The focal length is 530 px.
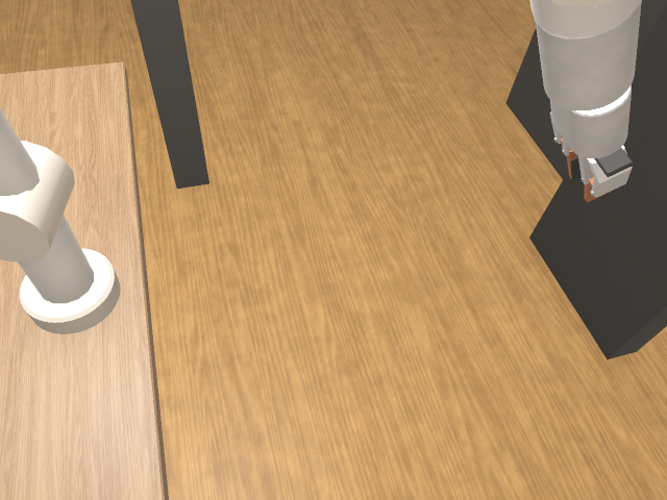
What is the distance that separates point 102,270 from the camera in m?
0.62

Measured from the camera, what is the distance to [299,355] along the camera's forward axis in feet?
5.04

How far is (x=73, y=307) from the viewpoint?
58.5 centimetres

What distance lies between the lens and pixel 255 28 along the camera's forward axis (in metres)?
2.56

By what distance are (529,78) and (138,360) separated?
202.5 cm

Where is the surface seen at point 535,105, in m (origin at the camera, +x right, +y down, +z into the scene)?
(0.819, -0.586, 2.136)

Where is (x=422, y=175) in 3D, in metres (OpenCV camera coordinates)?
(0.343, -0.287, 2.024)

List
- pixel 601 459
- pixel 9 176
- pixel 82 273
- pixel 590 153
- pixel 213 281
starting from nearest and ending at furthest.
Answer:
1. pixel 590 153
2. pixel 9 176
3. pixel 82 273
4. pixel 601 459
5. pixel 213 281

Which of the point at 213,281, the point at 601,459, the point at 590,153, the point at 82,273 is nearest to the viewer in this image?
the point at 590,153

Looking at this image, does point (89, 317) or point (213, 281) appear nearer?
point (89, 317)

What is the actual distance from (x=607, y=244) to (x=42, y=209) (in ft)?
4.82

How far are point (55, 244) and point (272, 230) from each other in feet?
4.24

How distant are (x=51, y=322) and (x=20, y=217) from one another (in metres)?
0.17

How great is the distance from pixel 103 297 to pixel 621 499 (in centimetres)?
138.9

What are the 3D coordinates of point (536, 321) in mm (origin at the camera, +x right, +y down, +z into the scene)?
(641, 226, 1663)

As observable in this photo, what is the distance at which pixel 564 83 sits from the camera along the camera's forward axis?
0.34 metres

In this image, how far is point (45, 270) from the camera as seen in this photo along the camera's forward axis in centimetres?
53.6

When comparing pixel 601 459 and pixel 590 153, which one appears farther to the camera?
pixel 601 459

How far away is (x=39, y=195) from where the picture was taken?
474 mm

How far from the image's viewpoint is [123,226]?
702mm

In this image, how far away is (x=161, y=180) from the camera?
75.47 inches

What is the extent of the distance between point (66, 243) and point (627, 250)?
139.9 cm

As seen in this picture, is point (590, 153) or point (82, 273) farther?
point (82, 273)
